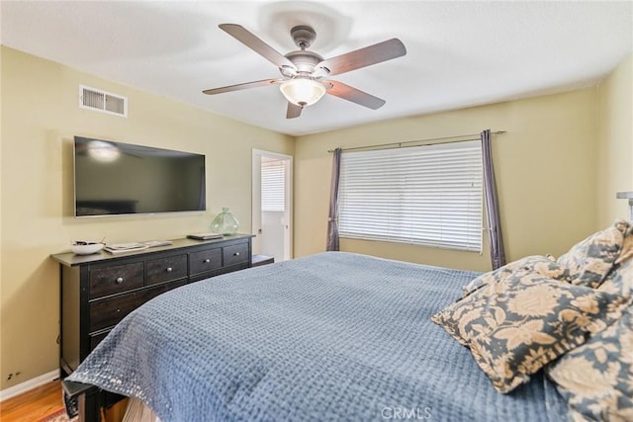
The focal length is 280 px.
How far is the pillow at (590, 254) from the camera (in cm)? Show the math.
Endpoints: (567, 277), (632, 224)
True size ≈ 28.8 cm
Apparent size = √((632 - 567)² + (277 - 224)²) = 84 px
Distance from the camera = focal length × true size / apparent size = 280 × 28.8 / 84 = 96.0 cm
